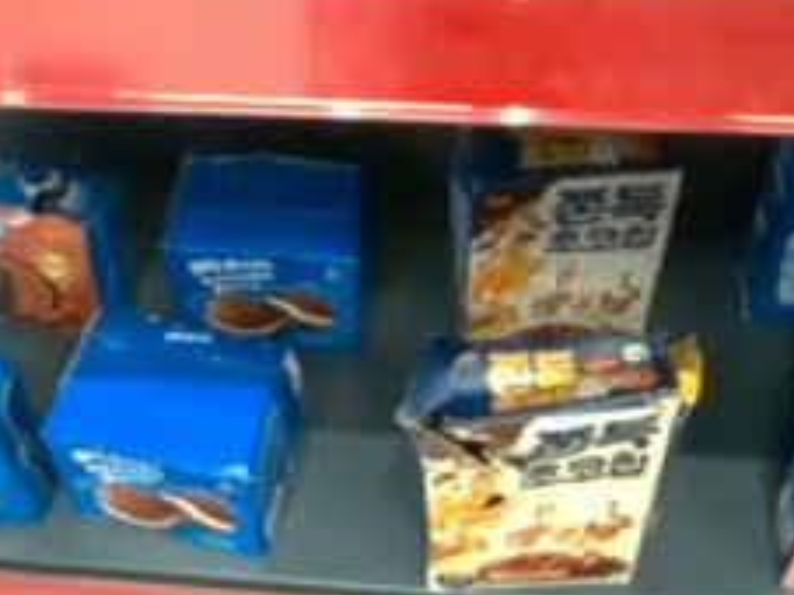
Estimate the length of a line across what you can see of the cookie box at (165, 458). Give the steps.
Physical span: about 10.1 cm
Opposite edges: (150, 529), (194, 331)
Apparent span = sqrt((194 - 150)^2 + (529 - 331)^2) = 203 px
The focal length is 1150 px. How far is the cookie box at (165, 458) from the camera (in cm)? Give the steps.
Depth = focal length * physical span / apparent span = 1150 * 10.1 / 203 = 57.2 cm
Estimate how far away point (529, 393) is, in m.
0.472
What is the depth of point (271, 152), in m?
0.668
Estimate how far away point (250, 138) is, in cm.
67.2
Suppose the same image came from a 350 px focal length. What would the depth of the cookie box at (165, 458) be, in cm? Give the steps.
Depth = focal length * physical span / apparent span = 350 * 10.1 / 203 = 17.4 cm
